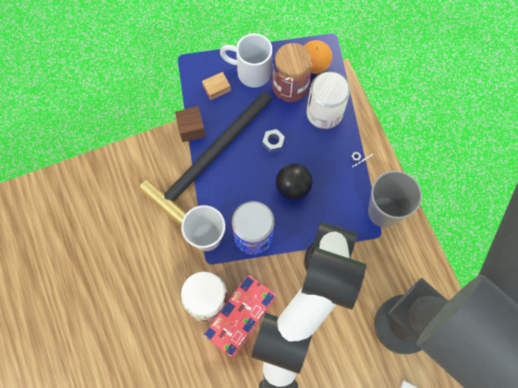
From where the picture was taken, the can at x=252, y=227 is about 1102 mm away.
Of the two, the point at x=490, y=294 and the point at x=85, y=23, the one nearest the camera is the point at x=490, y=294.
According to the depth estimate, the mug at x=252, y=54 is 1307 mm from the camera.
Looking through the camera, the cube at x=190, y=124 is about 1227 mm away.
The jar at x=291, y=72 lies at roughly 1186 mm from the camera.
